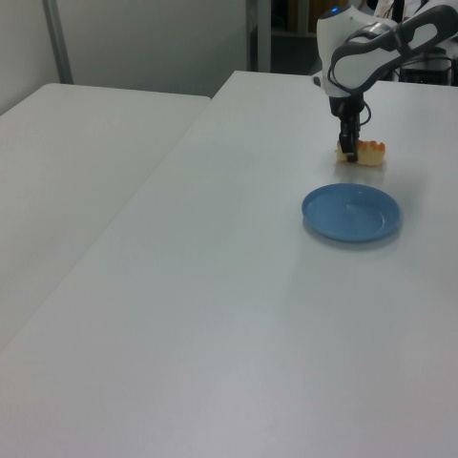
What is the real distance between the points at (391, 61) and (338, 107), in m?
0.24
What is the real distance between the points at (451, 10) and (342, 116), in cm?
36.7
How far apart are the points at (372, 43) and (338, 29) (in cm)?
12.9
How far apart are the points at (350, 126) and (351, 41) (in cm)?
23.4
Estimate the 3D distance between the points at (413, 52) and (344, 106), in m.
0.26
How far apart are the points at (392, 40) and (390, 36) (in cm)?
0.8
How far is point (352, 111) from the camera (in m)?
1.30
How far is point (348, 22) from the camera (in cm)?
117.9
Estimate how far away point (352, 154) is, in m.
1.37
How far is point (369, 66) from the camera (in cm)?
109.6
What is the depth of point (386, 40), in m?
1.06
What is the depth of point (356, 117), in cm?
135.2
